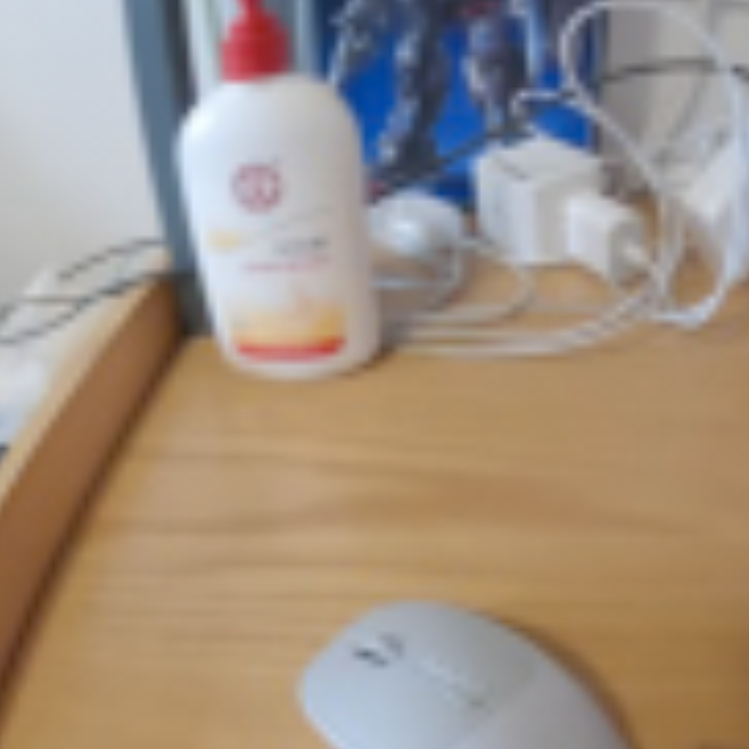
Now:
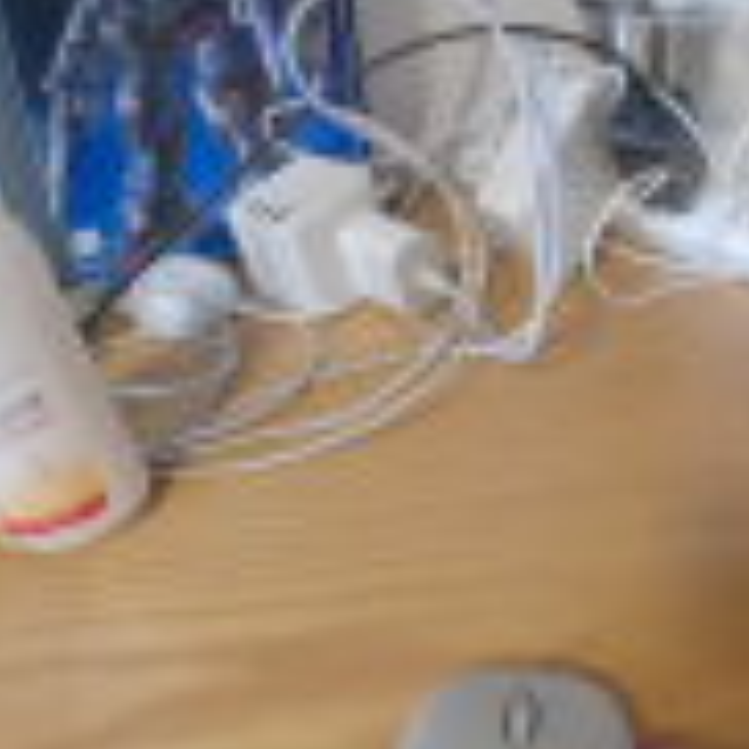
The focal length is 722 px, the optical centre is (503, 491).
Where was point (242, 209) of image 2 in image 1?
[488, 164]
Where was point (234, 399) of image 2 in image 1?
[456, 305]
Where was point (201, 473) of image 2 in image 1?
[421, 350]
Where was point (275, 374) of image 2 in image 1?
[492, 297]
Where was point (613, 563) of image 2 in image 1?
[742, 481]
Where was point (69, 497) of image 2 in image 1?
[314, 333]
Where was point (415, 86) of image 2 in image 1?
[640, 104]
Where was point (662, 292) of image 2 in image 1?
out of view
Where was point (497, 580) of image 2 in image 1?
[651, 471]
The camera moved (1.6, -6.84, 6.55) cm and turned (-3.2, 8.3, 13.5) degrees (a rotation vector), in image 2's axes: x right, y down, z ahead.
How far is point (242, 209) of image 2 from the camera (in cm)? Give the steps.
Same point in image 1: (488, 164)
Lens distortion: too large to triangulate
Depth ≈ 34.0 cm
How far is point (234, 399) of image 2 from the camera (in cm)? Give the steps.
Same point in image 1: (456, 305)
Lens distortion: too large to triangulate
Depth ≈ 32.9 cm
